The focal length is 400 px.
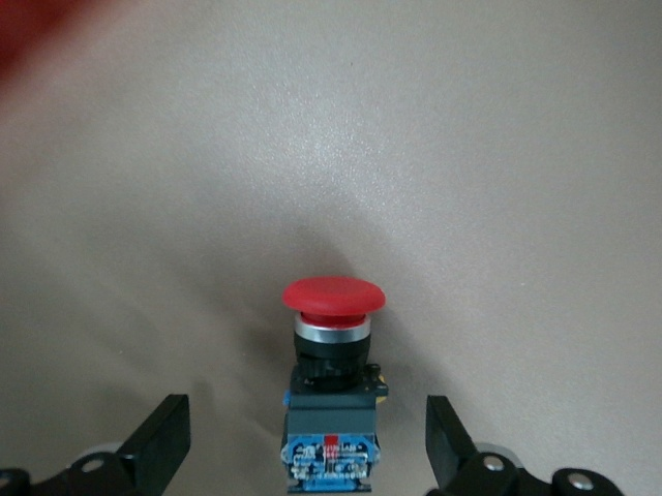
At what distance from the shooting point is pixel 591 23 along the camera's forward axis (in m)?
0.16

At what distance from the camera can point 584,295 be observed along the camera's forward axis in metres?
0.17

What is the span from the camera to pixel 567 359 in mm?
178

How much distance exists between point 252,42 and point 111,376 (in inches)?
5.89

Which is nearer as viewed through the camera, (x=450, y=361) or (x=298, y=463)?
(x=298, y=463)

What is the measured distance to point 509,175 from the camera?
0.17m

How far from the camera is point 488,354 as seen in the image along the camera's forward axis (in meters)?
0.18

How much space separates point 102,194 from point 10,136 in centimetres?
4.1

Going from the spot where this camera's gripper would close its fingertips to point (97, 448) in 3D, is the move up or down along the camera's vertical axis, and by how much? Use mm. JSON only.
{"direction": "down", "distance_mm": 22}

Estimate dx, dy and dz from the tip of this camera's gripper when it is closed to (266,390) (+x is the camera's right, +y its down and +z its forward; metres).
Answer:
(-0.019, -0.003, 0.008)

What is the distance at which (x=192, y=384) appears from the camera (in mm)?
170

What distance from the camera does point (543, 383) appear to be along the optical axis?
17.8cm

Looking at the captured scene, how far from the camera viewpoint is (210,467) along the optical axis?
174mm

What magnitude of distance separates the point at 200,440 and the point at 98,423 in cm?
4.3

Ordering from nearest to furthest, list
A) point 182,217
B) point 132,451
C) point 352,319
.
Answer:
point 132,451, point 352,319, point 182,217

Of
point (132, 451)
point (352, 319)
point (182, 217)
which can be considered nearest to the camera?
point (132, 451)

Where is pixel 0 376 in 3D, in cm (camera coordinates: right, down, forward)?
(-13.9, 5.2, 16.5)

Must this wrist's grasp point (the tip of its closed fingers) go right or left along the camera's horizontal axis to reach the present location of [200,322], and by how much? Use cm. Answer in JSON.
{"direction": "left", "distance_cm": 4.6}

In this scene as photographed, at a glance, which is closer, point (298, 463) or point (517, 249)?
point (298, 463)

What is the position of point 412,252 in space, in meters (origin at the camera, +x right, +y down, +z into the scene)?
(0.033, 0.000, 0.170)

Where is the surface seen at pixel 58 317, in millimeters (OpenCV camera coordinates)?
(-114, 27, 164)

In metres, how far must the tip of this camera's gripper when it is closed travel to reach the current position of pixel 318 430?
0.02

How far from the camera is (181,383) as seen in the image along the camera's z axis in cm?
17.0

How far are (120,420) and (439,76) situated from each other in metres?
0.20

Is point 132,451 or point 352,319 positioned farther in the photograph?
point 352,319

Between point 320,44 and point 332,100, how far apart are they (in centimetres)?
2.2

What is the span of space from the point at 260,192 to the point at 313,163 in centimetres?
2.5
